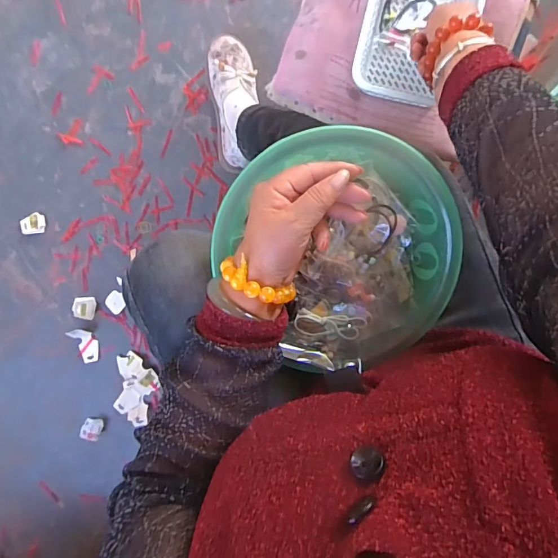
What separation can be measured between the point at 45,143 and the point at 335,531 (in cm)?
94.0

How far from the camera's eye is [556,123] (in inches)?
12.92

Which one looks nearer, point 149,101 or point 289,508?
point 289,508

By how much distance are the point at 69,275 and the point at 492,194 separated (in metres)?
0.835

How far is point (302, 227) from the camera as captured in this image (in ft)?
1.066

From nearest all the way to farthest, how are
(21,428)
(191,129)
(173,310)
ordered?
(173,310) < (191,129) < (21,428)

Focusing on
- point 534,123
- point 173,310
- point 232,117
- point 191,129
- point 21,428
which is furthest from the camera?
point 21,428

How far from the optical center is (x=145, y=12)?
84.5 cm

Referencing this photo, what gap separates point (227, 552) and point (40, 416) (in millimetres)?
916

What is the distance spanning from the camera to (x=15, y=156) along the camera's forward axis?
3.004 feet

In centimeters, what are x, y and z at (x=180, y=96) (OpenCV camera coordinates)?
(-19.8, -36.8, 85.3)

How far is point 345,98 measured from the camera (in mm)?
552

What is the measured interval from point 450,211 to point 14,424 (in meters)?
1.066

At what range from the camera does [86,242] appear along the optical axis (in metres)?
0.891

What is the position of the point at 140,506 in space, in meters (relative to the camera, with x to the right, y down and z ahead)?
(-0.112, 0.184, 0.343)

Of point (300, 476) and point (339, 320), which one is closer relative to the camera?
point (300, 476)

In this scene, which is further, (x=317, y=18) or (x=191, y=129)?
(x=191, y=129)

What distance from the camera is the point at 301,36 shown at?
1.798 ft

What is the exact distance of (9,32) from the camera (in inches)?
34.09

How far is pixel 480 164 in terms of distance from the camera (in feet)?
1.201

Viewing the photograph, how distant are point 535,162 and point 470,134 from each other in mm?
71

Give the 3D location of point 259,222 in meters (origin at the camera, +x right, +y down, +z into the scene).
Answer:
(-0.016, -0.045, 0.339)

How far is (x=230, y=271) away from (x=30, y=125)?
2.599ft
